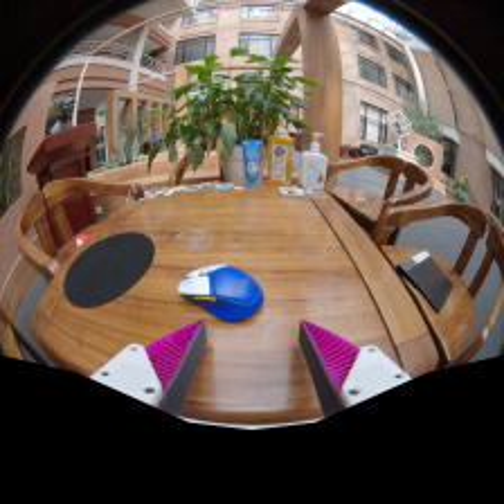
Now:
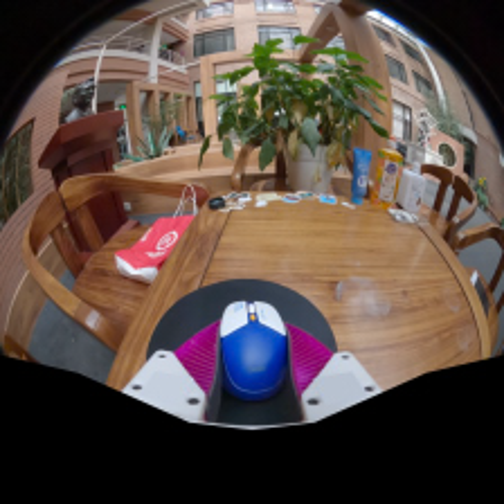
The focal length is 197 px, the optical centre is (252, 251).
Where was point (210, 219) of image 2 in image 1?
[129, 205]
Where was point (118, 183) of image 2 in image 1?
[85, 186]
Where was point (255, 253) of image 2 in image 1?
[141, 220]
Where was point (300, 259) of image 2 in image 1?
[165, 222]
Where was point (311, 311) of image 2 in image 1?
[149, 246]
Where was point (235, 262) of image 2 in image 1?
[128, 226]
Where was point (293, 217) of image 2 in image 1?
[183, 199]
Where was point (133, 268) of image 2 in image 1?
hidden
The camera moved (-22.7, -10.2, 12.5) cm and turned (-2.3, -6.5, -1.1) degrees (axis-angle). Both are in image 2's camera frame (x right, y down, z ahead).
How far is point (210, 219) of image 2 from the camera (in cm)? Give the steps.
Same point in image 1: (129, 205)
Lens distortion: too large to triangulate
Estimated depth: about 43.4 cm
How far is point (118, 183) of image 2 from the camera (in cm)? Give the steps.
Same point in image 1: (85, 186)
Lens distortion: too large to triangulate
Estimated depth: about 67.9 cm
